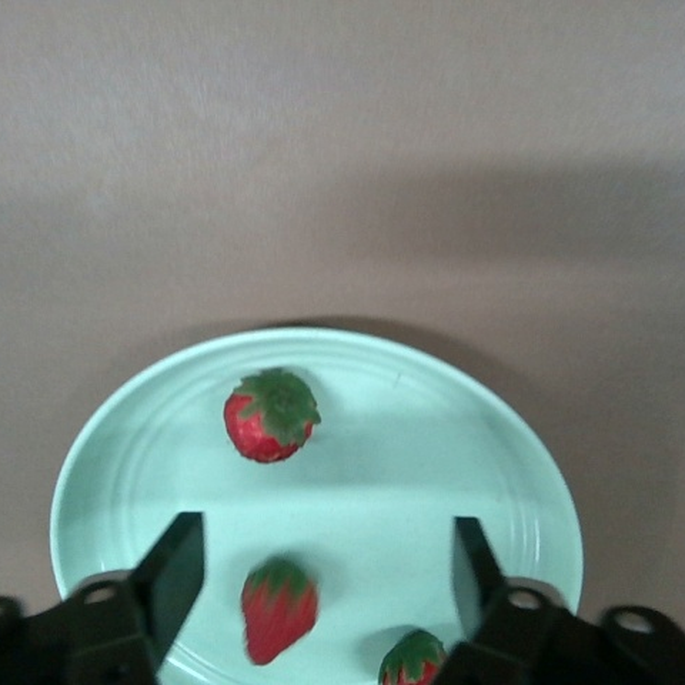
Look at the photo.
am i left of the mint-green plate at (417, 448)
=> yes
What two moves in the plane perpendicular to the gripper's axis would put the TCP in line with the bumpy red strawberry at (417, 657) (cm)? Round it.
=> right 3 cm and down 7 cm
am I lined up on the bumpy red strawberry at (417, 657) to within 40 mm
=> no
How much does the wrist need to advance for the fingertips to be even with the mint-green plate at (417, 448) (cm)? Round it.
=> ~5 cm
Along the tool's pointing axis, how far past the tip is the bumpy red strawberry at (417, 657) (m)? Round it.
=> ~0.06 m
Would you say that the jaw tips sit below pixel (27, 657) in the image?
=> no
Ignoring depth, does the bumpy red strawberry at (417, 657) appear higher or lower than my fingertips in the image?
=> lower
